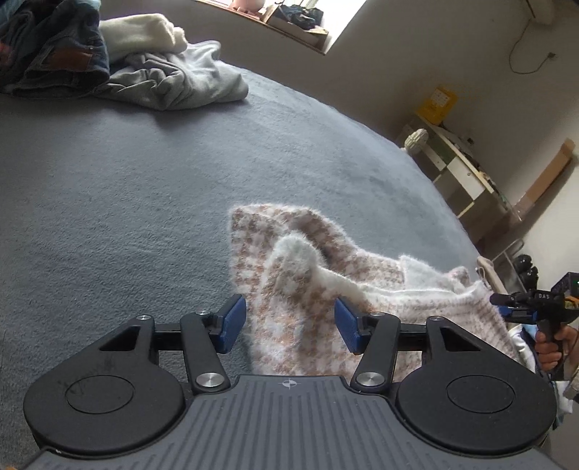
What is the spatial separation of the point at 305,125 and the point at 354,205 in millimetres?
249

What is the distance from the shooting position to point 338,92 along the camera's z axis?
4.737 feet

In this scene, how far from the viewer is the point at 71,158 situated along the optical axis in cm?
19.9

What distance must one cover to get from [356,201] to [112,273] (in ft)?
1.256

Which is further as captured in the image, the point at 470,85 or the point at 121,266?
the point at 470,85

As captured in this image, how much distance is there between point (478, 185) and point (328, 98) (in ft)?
3.277

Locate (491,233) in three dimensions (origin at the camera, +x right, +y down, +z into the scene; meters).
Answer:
(1.263, -0.029, 1.368)

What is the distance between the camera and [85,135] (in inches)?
8.99

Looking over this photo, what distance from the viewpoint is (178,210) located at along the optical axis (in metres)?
0.238

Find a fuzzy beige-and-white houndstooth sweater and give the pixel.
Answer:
(362, 267)

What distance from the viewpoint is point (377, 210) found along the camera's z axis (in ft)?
1.560

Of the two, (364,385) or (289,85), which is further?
(289,85)

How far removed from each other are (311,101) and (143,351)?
2.834 feet

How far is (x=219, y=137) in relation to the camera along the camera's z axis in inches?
14.08

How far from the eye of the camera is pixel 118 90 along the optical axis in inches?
11.36

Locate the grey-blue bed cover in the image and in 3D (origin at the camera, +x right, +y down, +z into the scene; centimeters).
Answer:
(144, 188), at (-14.1, -4.8, 23.2)

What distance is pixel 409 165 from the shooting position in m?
0.888

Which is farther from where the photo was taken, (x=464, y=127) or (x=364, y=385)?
(x=464, y=127)

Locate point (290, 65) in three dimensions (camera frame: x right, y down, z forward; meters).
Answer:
(-0.003, -0.947, 1.276)

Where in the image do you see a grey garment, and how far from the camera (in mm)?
[173,79], 310 mm
